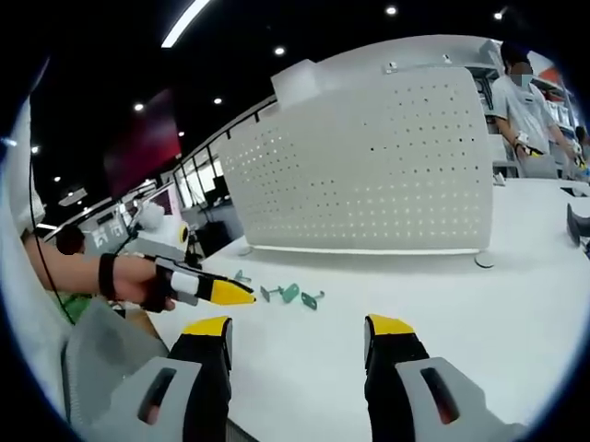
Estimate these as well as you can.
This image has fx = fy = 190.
Taking the point at x=182, y=248 as the closer one, how much farther is the point at x=345, y=149 in centimeters? Round it. -> 11 centimeters.
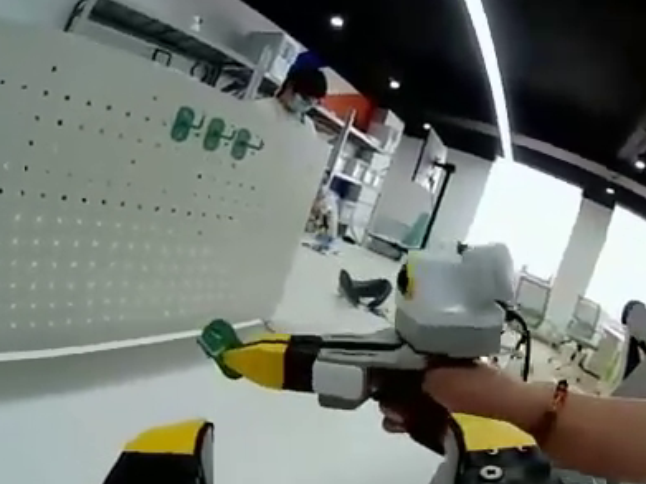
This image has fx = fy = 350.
Taking the point at x=83, y=207 as the closer one, how much farther is the point at x=564, y=108 in centimeters? Round it. -> 288 centimeters.
